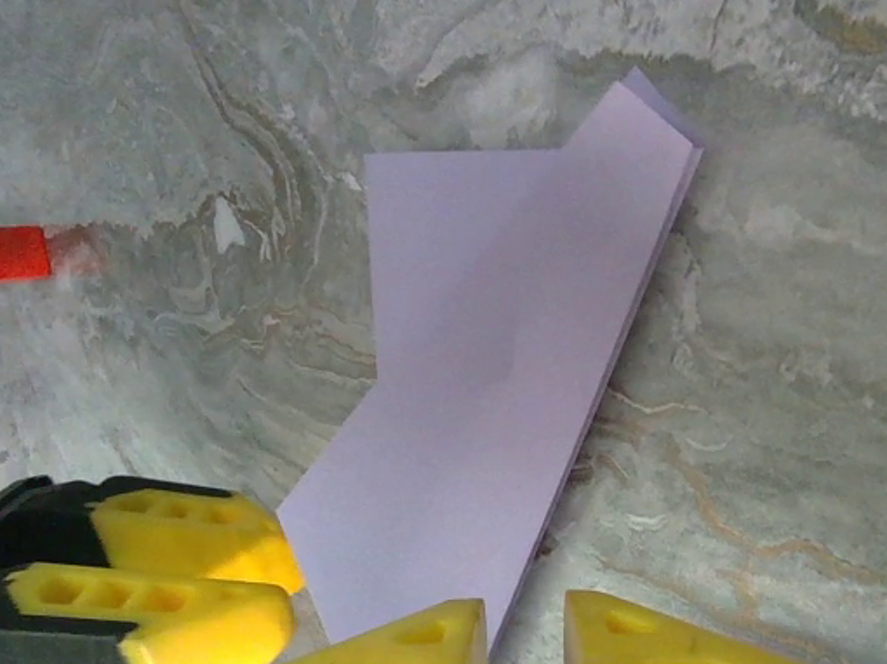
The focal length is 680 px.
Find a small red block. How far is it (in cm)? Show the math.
Position in the image: (13, 252)
Opposite edges: (7, 226), (10, 280)
Size in pixels = √((10 − 7)² + (280 − 226)²) = 54 px
Real size ≈ 3.1 cm
Depth = focal length × real size ÷ size in pixels = 680 × 3.1 ÷ 54 = 39.0 cm
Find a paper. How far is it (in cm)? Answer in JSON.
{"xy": [513, 258], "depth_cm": 13.3}
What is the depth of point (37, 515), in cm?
19.2
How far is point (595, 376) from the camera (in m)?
0.123
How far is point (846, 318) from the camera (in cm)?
9.3
